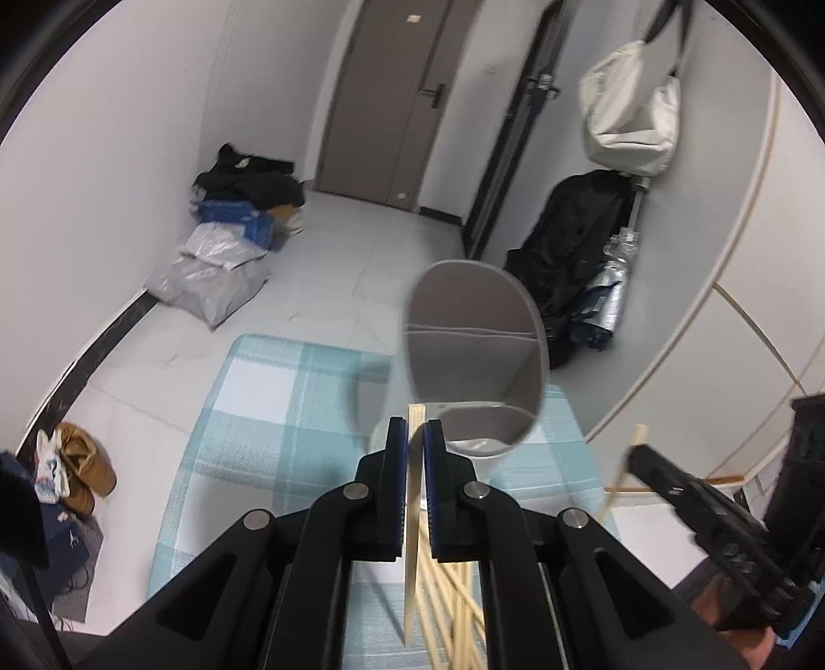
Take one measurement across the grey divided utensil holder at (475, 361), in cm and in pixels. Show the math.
Actual size ≈ 13.8 cm
Edge pixels: (457, 260), (495, 454)
Size in the image = √((495 - 457)² + (454 - 260)²) = 198 px
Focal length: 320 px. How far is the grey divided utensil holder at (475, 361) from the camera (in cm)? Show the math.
Depth = focal length × actual size / size in the image = 320 × 13.8 / 198 = 22.3 cm
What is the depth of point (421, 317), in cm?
21.5
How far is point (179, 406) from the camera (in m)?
0.657
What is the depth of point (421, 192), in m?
2.263
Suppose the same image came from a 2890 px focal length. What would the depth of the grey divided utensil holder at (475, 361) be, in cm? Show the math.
Depth = focal length × actual size / size in the image = 2890 × 13.8 / 198 = 201.4 cm
